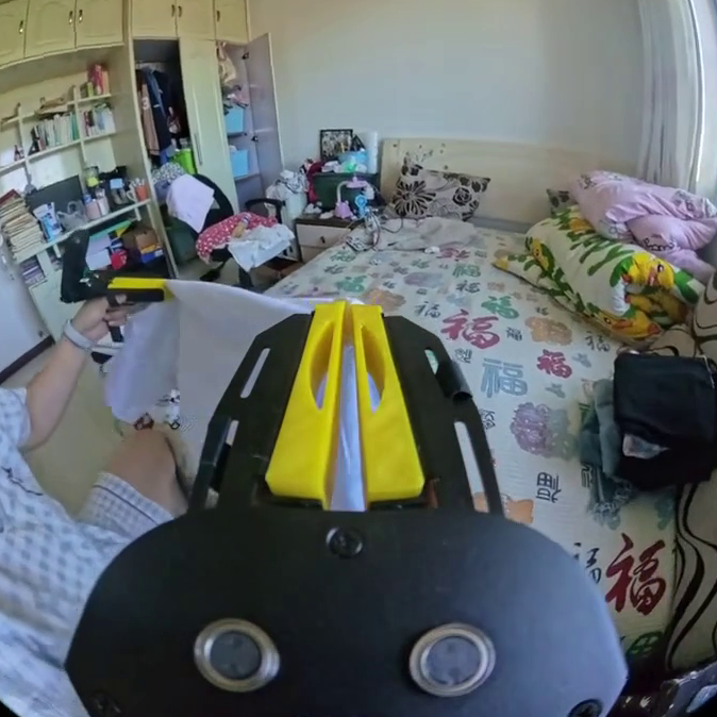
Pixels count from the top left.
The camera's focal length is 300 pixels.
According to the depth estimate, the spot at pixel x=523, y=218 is 2.16 meters from the camera.
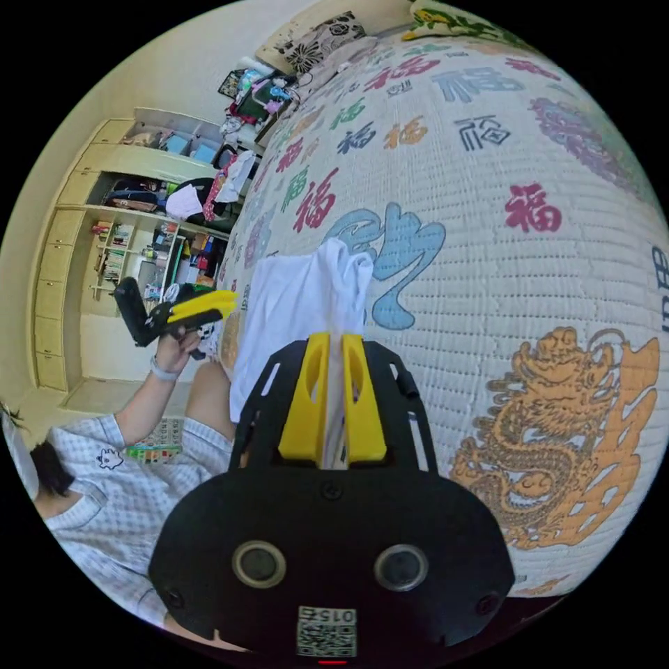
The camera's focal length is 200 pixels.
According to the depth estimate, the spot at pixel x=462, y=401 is 0.13 meters from the camera.
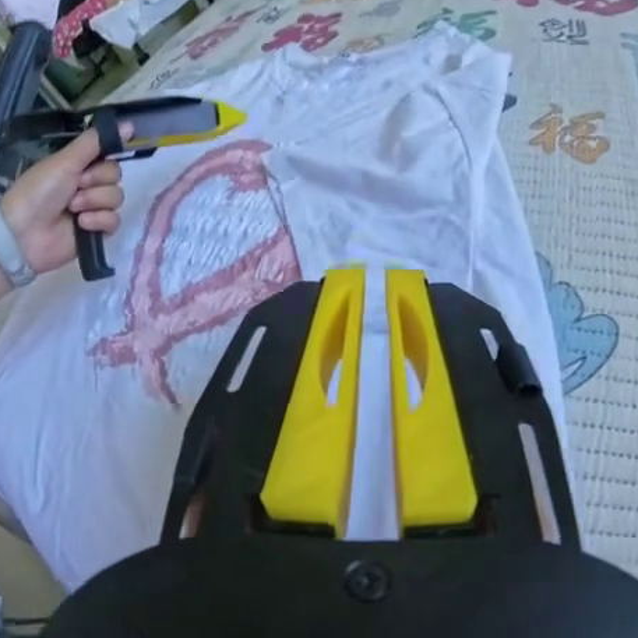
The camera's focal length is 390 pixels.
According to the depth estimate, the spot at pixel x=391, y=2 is 0.54 meters from the camera.
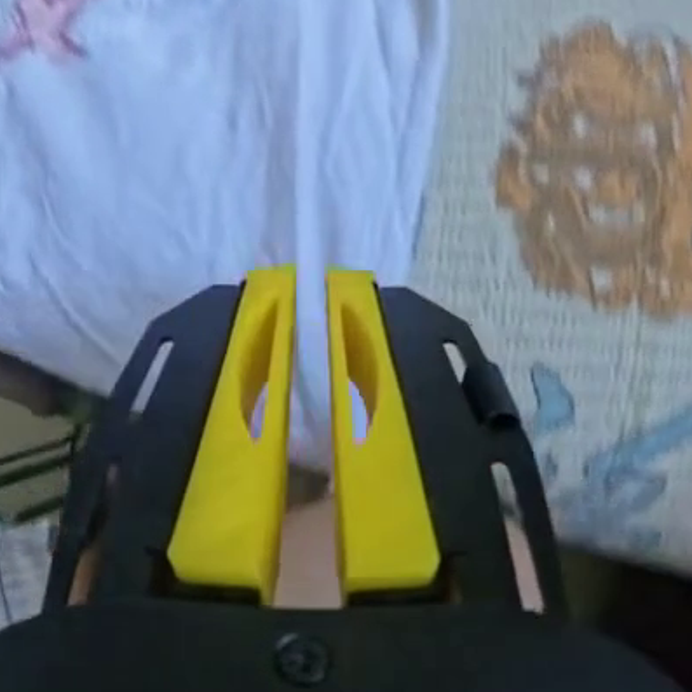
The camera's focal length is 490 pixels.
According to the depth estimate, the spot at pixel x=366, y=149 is 0.30 meters from the camera.
